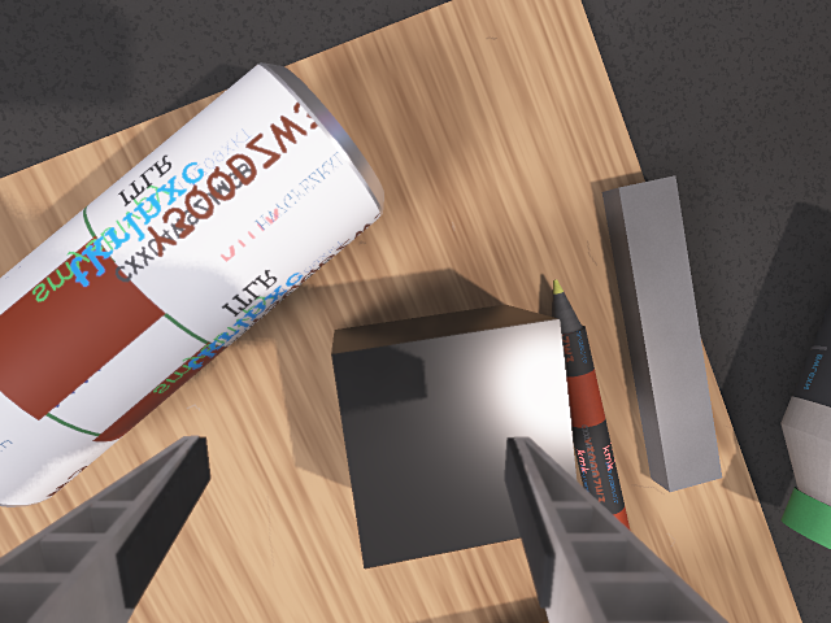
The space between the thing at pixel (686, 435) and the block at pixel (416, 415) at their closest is 43 millimetres.
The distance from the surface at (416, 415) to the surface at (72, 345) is 86 millimetres.
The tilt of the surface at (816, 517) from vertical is 19 degrees.
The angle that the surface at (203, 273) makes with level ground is 20 degrees.
